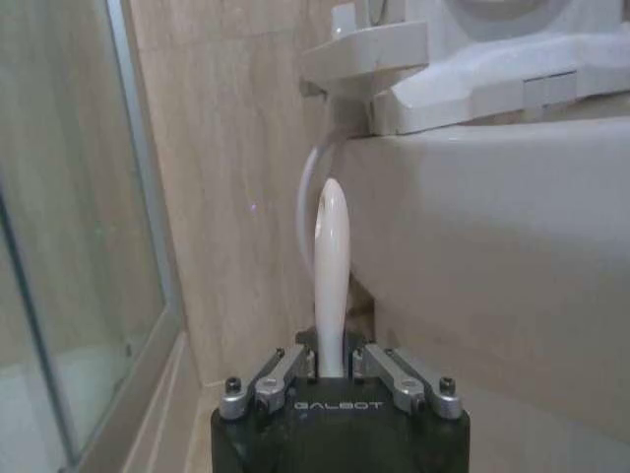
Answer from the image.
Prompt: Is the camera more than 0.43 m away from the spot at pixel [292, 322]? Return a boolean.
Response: true

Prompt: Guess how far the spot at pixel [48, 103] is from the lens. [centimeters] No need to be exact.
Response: 46

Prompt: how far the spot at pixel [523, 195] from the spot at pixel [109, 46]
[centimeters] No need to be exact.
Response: 72

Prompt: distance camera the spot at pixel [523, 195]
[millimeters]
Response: 233

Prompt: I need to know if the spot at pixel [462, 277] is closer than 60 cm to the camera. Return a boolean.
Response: true

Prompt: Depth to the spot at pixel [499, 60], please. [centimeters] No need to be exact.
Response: 42

